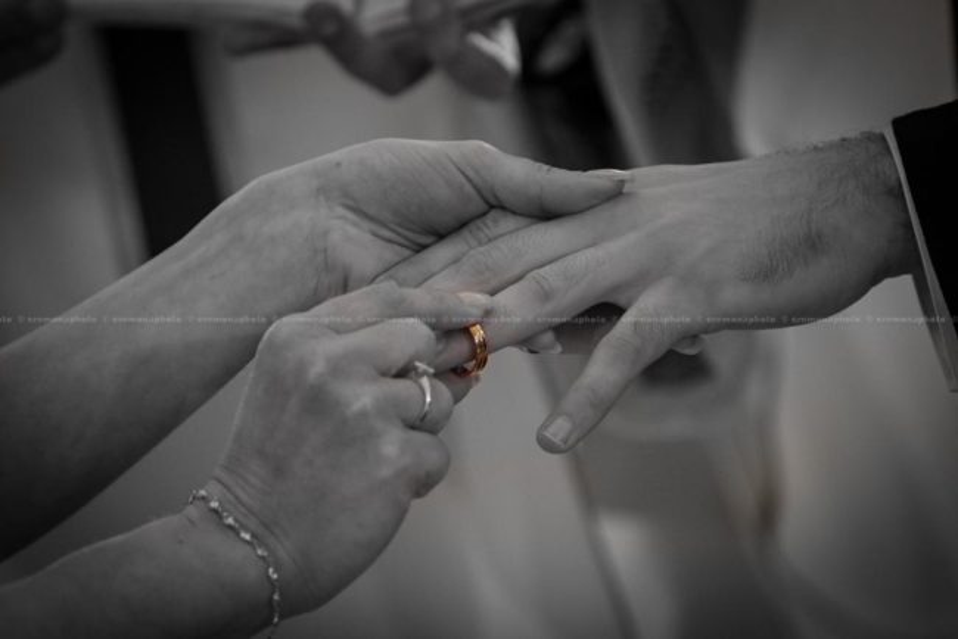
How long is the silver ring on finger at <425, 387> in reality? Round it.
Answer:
2cm
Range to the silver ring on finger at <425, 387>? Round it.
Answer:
48cm
